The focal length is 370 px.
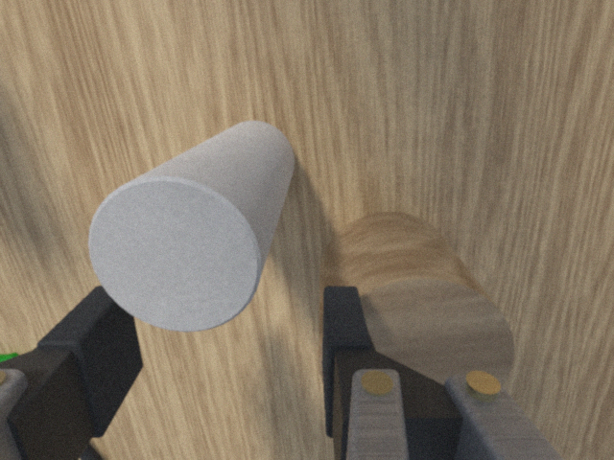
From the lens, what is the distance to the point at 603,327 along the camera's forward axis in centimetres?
14.9

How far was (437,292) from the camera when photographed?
0.091 metres

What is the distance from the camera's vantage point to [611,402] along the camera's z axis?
16.4 cm

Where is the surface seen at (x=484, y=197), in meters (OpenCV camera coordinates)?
(0.062, -0.011, 0.131)

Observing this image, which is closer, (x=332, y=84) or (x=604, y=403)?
(x=332, y=84)

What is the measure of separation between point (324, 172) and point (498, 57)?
0.064 m

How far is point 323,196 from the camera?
0.133 m

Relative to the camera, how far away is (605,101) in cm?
11.8

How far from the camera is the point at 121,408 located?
0.577 ft

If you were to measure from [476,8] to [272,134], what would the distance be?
70mm

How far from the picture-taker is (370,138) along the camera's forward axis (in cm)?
12.5

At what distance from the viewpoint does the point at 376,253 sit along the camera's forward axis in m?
0.106

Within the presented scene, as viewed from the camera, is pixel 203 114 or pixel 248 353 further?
pixel 248 353

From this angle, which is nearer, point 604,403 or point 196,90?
point 196,90

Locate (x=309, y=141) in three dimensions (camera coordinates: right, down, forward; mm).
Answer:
(1, -30, 126)

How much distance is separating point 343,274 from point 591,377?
0.431 feet

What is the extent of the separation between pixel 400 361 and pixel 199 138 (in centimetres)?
9.5
